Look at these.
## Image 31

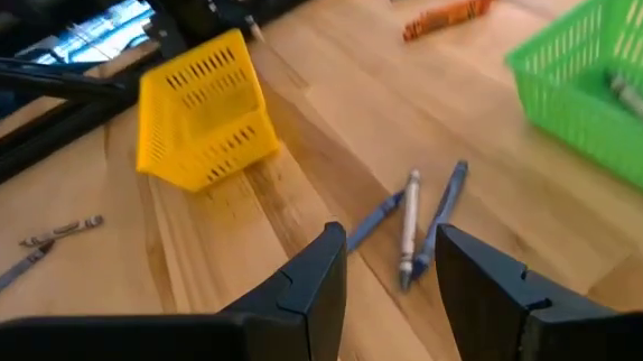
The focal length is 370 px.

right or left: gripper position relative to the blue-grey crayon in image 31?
Left.
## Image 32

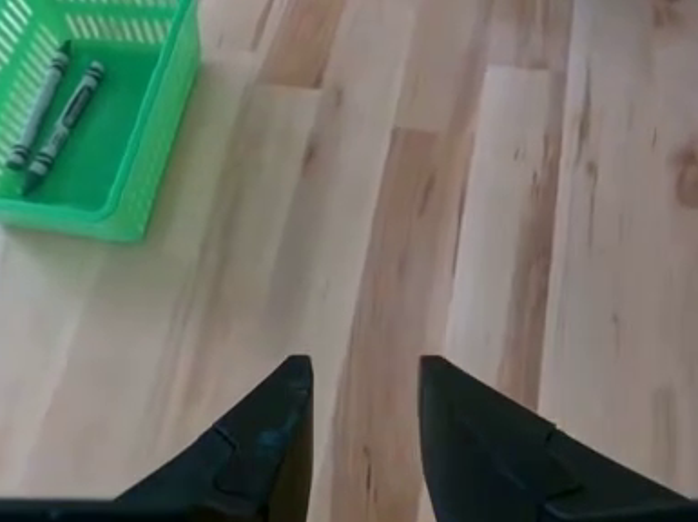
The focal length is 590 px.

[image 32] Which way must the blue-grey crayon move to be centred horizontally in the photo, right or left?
Right.
